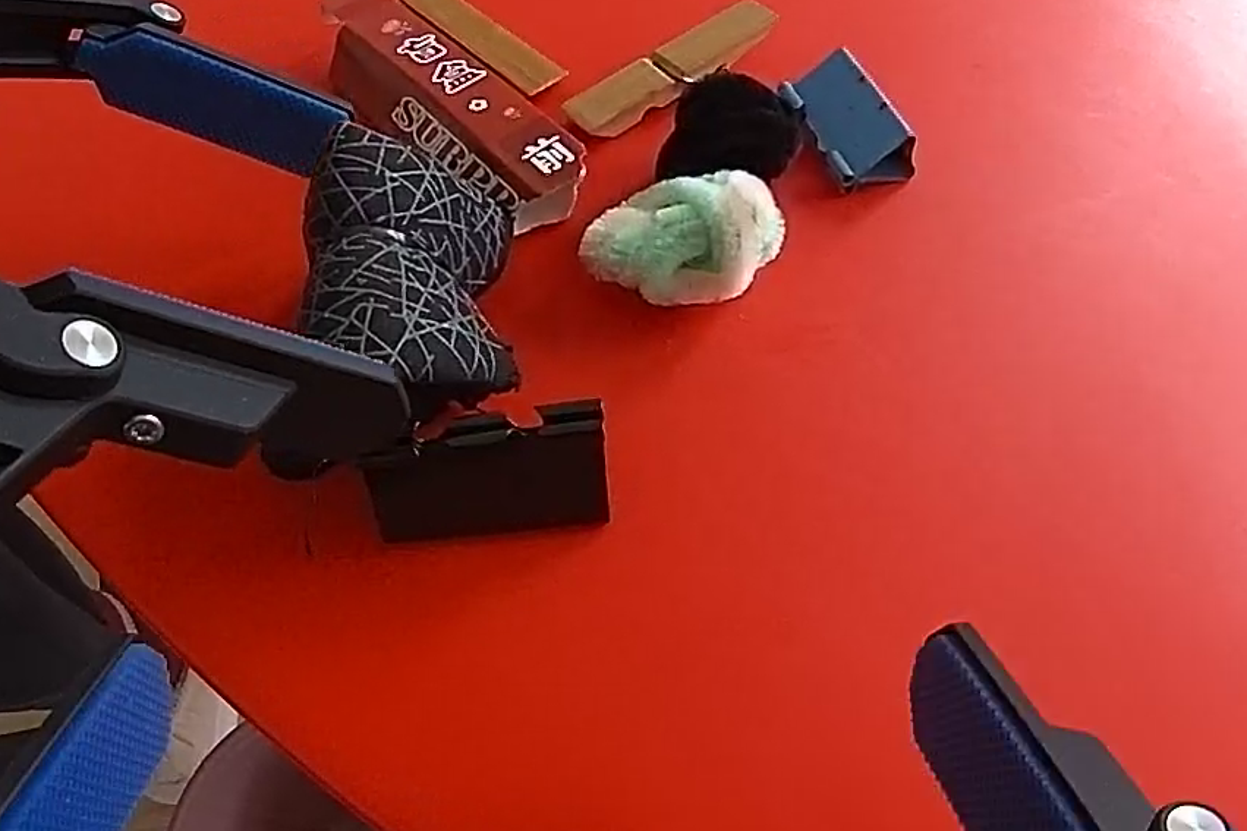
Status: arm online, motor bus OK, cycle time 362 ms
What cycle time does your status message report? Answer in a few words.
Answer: 362 ms
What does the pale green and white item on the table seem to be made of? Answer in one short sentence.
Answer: It seems to be made of soft, fuzzy fabric.
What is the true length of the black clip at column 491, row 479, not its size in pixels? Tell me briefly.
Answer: Estimated 4.0 cm.
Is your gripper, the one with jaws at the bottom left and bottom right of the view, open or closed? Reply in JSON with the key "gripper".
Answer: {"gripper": "open"}
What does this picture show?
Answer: Robot gripper jaws are seen around a red table holding several small items, including a patterned black fabric item, a fuzzy green-and-white one, clips and a dark red box.
